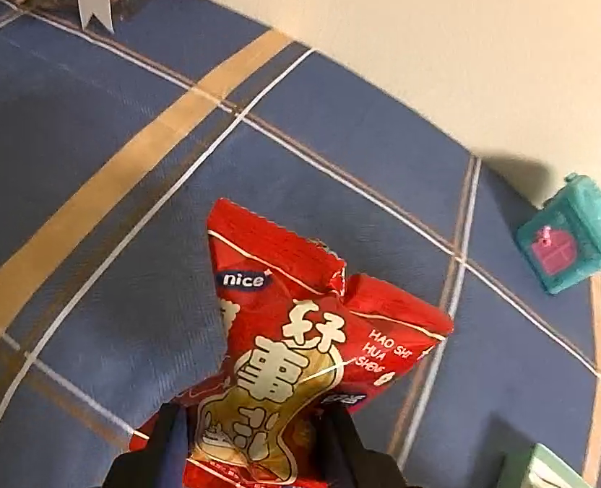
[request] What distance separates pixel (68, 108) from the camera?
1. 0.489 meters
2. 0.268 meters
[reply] 2.
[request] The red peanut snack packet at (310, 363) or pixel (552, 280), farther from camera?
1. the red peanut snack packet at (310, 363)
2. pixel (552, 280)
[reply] 2.
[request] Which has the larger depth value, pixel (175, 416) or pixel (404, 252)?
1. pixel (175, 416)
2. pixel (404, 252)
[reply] 2.
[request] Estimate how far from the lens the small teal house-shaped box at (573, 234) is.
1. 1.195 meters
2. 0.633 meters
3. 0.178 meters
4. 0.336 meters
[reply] 4.
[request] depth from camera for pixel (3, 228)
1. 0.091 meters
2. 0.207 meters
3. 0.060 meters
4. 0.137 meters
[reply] 2.
